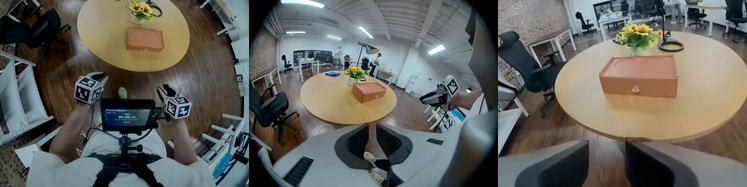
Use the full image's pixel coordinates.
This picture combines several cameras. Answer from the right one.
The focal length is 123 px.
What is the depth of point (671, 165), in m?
0.058
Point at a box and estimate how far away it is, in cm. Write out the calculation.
Pixel: (638, 76)
Opposite edges: (599, 76), (677, 76)
Apparent span = 677 - 599 = 78 px
True span ≈ 23.2 cm
Depth = focal length * true span / apparent span = 123 * 23.2 / 78 = 36.6 cm
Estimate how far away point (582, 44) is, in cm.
408.0
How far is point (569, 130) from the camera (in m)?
1.230
